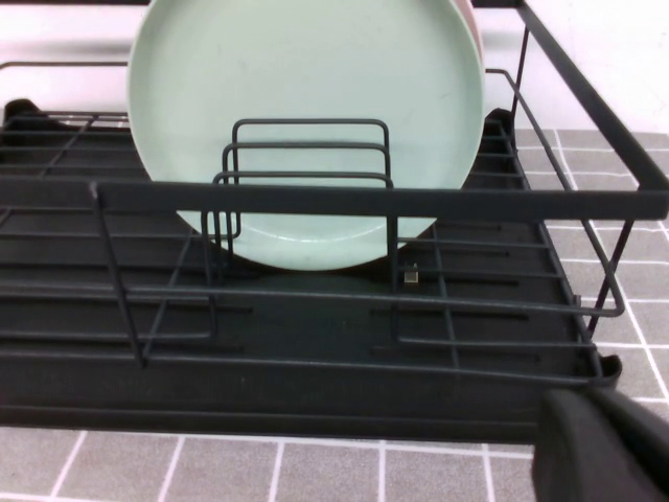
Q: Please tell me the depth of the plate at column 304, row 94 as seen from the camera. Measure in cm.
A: 35.3 cm
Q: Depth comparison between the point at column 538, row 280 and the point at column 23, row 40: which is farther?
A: the point at column 23, row 40
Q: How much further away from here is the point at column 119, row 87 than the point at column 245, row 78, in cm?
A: 22.8 cm
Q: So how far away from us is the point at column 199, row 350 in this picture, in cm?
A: 32.5 cm
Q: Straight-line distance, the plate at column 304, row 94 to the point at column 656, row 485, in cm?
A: 30.2 cm
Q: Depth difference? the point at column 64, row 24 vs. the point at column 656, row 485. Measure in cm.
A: 46.0 cm
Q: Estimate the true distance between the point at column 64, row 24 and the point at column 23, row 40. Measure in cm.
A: 4.2 cm
